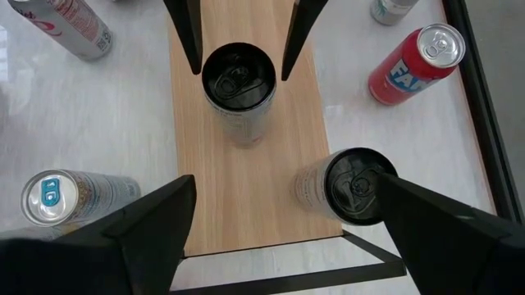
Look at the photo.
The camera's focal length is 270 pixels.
To centre the black lid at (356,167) in the next shot, should the wrist yaw right or left?
right

For someone being photographed and looking back at this camera, is the black lid on their left or right?
left

